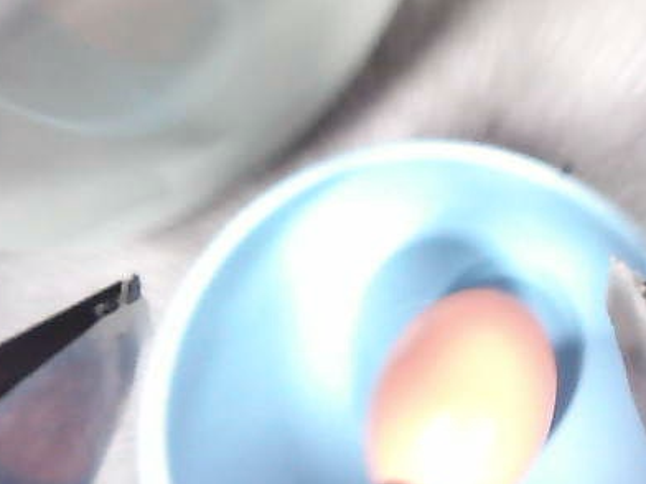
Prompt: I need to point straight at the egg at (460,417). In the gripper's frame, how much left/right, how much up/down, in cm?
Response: Right by 1.7 centimetres; down by 4.3 centimetres.

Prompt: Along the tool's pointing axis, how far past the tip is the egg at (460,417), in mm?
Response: 18 millimetres.

